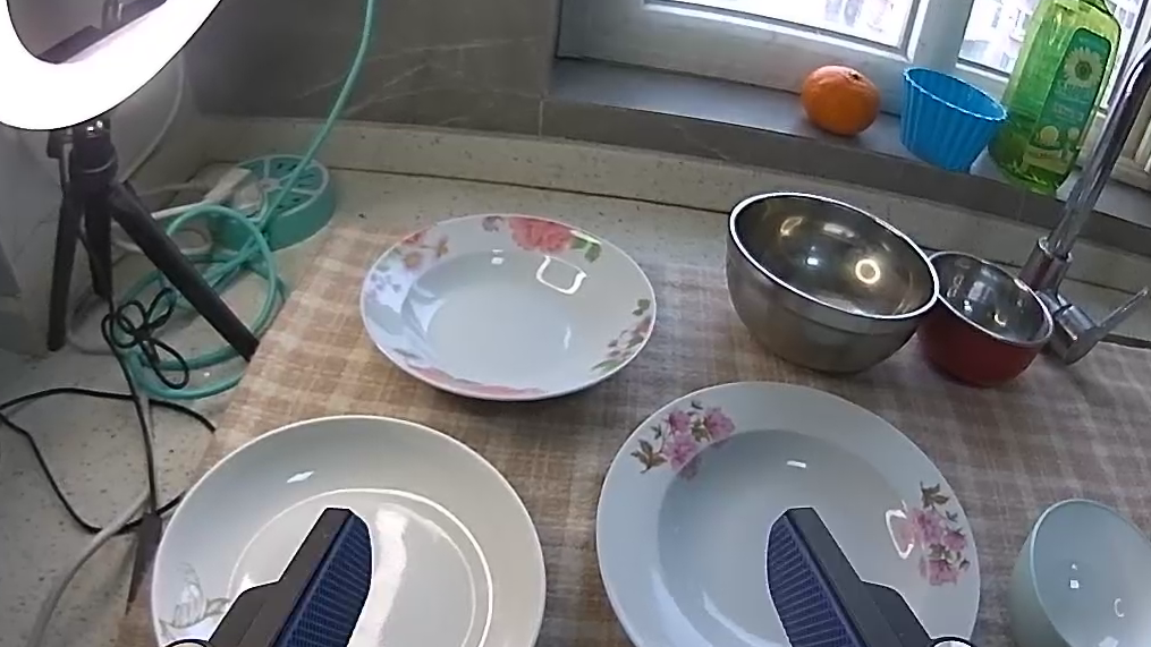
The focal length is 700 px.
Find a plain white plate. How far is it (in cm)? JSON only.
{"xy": [447, 628], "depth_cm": 29.3}
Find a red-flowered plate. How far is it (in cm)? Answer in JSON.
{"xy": [479, 305], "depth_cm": 46.0}
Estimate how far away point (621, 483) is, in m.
0.336
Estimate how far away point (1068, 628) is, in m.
0.280
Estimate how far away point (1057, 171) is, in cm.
59.2
